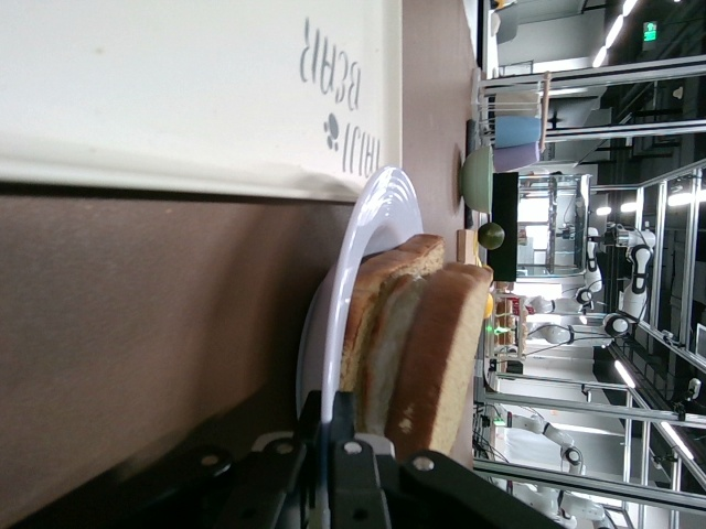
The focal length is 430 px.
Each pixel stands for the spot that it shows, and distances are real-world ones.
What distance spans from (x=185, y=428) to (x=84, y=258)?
61mm

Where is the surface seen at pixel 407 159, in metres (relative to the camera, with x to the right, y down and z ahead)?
(0.048, -0.103, 0.398)

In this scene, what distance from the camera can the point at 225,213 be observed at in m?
0.14

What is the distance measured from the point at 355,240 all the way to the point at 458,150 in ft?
2.22

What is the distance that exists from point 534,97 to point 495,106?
89mm

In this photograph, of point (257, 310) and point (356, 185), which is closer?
point (257, 310)

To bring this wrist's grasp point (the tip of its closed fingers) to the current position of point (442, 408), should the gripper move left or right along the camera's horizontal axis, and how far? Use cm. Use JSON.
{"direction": "right", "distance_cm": 4.5}

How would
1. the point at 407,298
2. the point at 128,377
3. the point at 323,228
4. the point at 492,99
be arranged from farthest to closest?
the point at 492,99 > the point at 323,228 > the point at 407,298 > the point at 128,377

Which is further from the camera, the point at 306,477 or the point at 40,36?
the point at 306,477

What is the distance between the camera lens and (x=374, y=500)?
9.0cm

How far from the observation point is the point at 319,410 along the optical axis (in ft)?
0.47

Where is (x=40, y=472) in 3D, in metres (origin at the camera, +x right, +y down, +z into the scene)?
(-0.066, 0.042, 0.088)

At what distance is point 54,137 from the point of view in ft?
0.29

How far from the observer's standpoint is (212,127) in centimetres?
13.5

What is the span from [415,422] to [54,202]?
0.14 m

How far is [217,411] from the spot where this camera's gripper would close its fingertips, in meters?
0.04

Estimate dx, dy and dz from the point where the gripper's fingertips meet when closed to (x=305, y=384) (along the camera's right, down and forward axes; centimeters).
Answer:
(-1.1, -1.5, 1.2)

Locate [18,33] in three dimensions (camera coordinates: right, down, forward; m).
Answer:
(-0.064, -0.045, 0.081)

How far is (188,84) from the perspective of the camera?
4.88 inches

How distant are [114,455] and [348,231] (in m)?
0.10

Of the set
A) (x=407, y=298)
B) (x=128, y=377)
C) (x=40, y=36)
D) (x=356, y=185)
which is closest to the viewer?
(x=40, y=36)

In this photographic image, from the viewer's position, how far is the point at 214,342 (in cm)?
14.0

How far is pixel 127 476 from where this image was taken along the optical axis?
4.26 inches

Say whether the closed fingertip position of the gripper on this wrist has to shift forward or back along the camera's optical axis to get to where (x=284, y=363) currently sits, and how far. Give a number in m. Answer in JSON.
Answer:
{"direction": "forward", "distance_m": 0.019}

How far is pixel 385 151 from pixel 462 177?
21.08 inches

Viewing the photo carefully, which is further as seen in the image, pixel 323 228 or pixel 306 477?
pixel 323 228

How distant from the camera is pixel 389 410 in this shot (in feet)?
0.55
